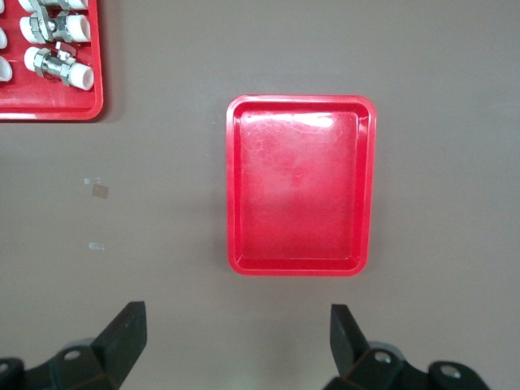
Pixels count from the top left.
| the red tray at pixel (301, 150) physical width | 26.1 cm. |
